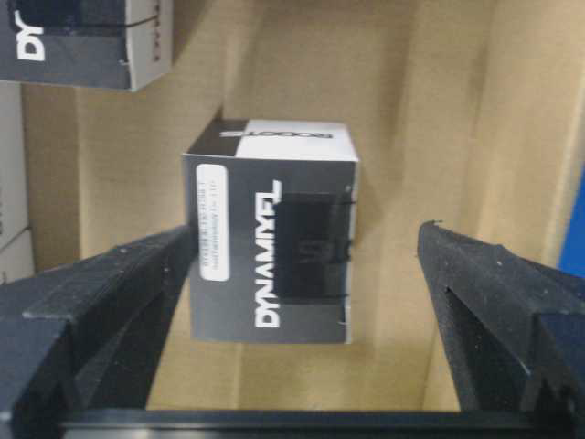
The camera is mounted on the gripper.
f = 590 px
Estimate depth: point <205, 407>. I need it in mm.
Approximately 257 mm.
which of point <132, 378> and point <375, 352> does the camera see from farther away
It would be point <375, 352>.
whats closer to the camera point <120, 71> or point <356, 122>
Should be point <120, 71>.
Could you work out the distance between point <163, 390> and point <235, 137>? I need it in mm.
Roughly 125 mm in a straight line.
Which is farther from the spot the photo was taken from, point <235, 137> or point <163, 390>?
Point <163, 390> is further away.
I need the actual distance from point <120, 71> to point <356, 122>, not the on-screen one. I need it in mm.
Just about 89 mm.
